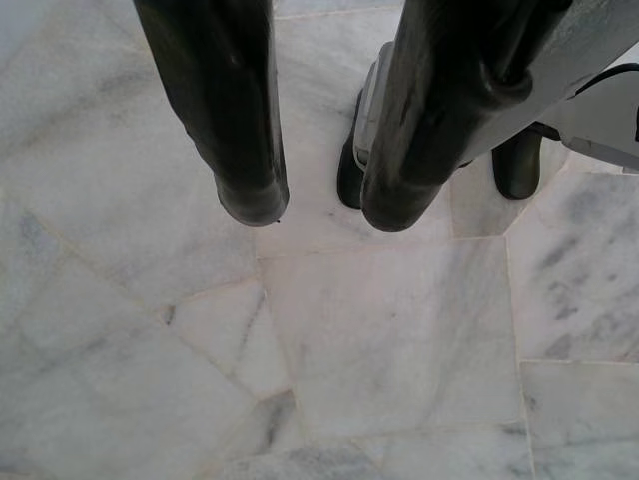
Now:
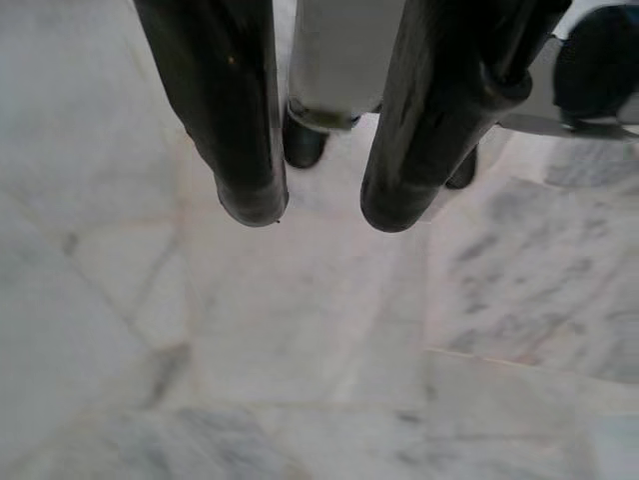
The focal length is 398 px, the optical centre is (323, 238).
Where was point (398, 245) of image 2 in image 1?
[475, 263]
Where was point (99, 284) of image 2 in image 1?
[200, 347]
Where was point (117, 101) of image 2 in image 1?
[187, 178]
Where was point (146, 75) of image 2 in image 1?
hidden
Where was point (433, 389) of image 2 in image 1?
[534, 399]
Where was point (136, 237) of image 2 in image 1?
[225, 299]
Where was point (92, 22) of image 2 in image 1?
[154, 111]
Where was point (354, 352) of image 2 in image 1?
[448, 374]
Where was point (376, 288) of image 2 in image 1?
[461, 309]
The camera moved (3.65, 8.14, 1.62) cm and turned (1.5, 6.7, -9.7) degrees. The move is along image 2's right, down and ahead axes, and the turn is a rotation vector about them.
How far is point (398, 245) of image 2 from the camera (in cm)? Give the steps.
In image 1: (475, 263)
Lens distortion: small
Without the rotation = (475, 263) rotated by (-1.5, -6.7, 9.7) degrees = (417, 293)
Disparity in y = 293 - 245 = 48 px
Pixels from centre = 293 - 238 = 55 px
Depth = (focal length * move down - pixels from centre * move ahead) / disparity = (398 * 8.14 - 55 * 1.62) / 48 = (3239.72 - 89.1) / 48 = 3150.62 / 48 = 65.6 cm
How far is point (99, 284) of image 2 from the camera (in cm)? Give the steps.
In image 1: (200, 347)
Lens distortion: small
Without the rotation = (200, 347) rotated by (-1.5, -6.7, 9.7) degrees = (127, 336)
Disparity in y = 336 - 284 = 52 px
Pixels from centre = 336 - 238 = 98 px
Depth = (focal length * move down - pixels from centre * move ahead) / disparity = (398 * 8.14 - 98 * 1.62) / 52 = (3239.72 - 158.76) / 52 = 3080.96 / 52 = 59.2 cm
